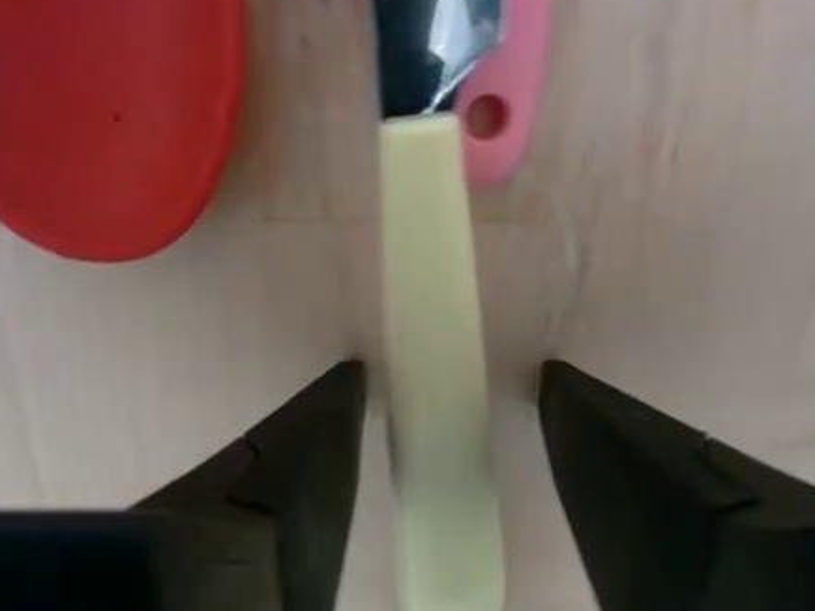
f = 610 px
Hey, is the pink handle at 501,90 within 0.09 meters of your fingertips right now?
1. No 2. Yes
2
